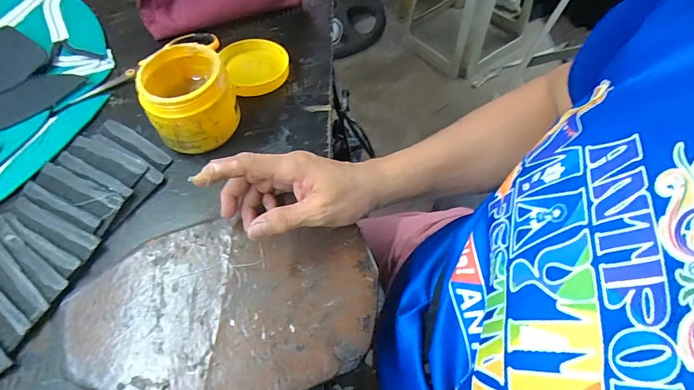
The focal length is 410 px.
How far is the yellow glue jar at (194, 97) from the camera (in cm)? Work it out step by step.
Edges: (187, 42), (187, 154)
Actual span: about 12.5 cm
Span in the image = 154 - 42 = 112 px
Depth = focal length * actual span / span in the image = 410 * 12.5 / 112 = 45.8 cm
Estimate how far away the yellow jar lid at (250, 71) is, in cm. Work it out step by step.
Edges: (220, 57), (289, 57)
Actual span: about 8.9 cm
Span in the image = 289 - 220 = 69 px
Depth = focal length * actual span / span in the image = 410 * 8.9 / 69 = 52.9 cm
